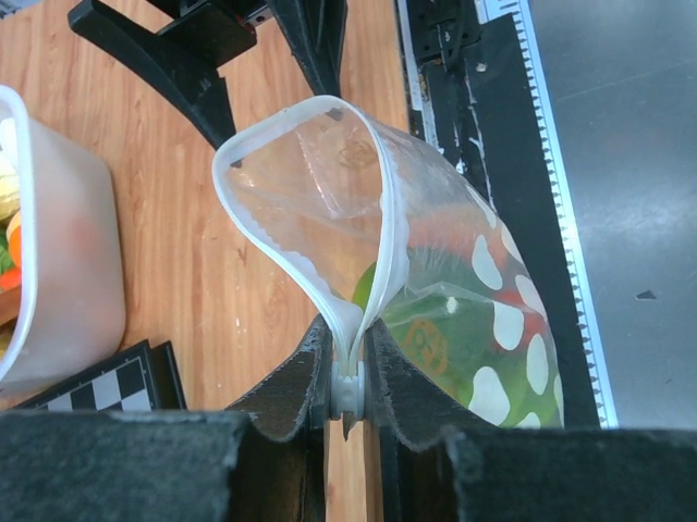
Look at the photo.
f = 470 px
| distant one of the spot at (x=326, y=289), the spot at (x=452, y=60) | spot at (x=452, y=60) |
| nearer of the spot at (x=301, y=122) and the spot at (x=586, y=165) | spot at (x=301, y=122) |
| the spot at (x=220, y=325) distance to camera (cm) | 52.3 |
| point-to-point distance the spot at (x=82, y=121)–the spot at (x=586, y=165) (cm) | 66.5 |
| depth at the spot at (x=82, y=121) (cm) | 68.3 |
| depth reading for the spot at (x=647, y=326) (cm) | 37.0 |
